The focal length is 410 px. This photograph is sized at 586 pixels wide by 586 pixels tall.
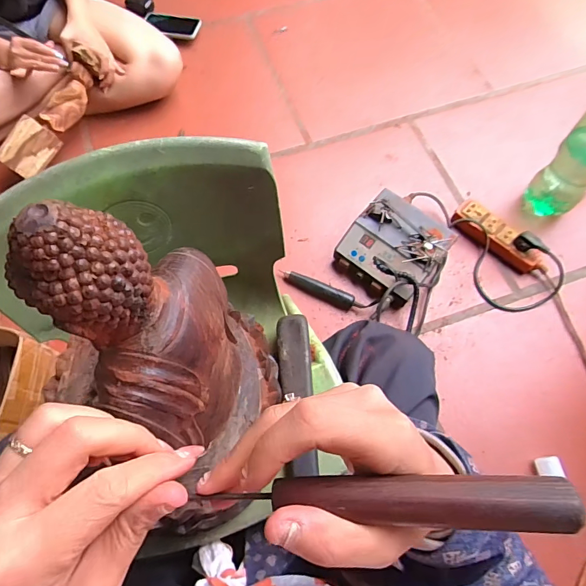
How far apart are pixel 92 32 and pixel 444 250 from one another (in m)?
0.844

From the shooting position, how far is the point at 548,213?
0.841 m

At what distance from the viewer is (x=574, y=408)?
70.2 cm

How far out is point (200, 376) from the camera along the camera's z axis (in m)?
0.238

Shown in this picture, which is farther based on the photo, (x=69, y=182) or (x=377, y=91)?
(x=377, y=91)

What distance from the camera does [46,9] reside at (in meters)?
0.934

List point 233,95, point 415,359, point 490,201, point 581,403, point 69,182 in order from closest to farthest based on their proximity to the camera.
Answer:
point 69,182 < point 415,359 < point 581,403 < point 490,201 < point 233,95

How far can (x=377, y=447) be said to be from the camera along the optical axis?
0.534 feet

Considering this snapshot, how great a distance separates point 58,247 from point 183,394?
0.106m

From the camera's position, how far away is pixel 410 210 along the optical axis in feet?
2.606

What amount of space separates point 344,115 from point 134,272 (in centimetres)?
92.1

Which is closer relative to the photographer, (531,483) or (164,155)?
(531,483)

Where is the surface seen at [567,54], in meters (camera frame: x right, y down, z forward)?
(0.685, -0.594, 1.051)

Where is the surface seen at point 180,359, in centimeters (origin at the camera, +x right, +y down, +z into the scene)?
(-6.2, 3.7, 22.1)

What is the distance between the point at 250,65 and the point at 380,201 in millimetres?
555

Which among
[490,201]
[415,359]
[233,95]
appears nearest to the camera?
[415,359]

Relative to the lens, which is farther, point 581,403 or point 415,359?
point 581,403

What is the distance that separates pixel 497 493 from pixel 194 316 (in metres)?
0.166

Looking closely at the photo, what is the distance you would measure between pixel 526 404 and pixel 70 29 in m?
1.144

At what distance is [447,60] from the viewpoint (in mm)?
1045

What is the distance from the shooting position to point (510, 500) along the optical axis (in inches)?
6.04

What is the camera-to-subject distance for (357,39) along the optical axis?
1.069 m

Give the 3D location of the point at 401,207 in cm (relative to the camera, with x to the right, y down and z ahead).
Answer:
(20.8, -16.5, 79.3)
